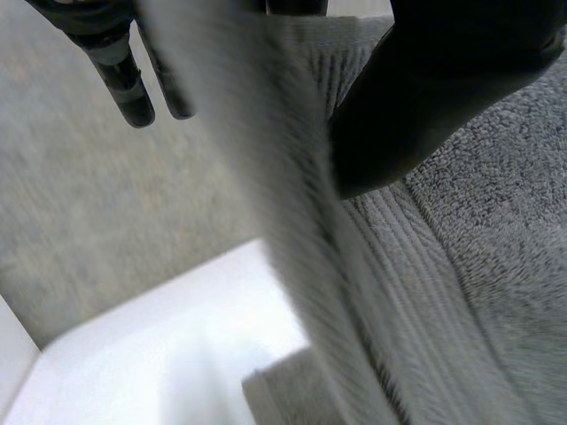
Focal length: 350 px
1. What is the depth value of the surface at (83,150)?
0.550 m
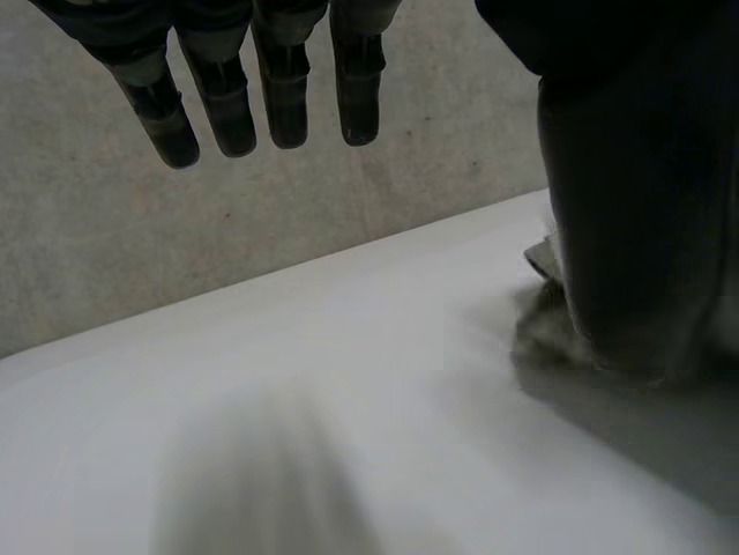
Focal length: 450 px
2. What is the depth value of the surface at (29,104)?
0.540 m
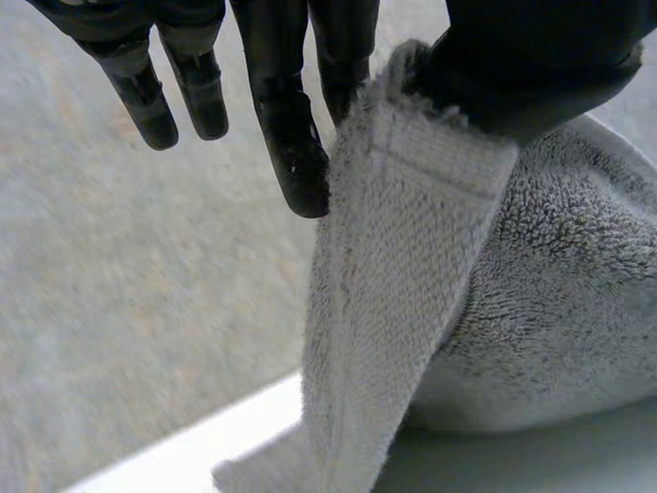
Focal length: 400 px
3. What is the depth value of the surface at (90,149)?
0.516 m
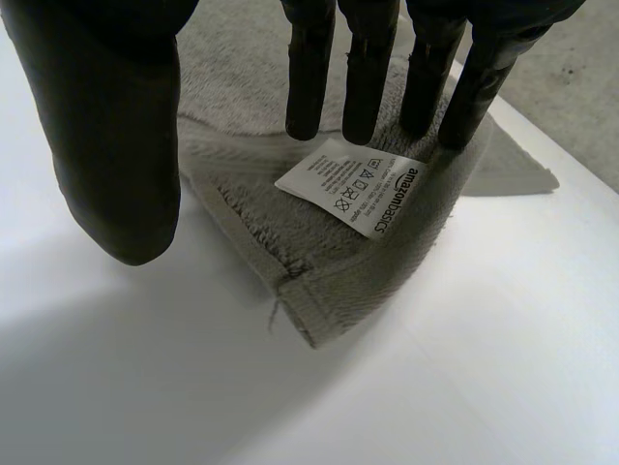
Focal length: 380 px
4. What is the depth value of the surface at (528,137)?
0.513 m
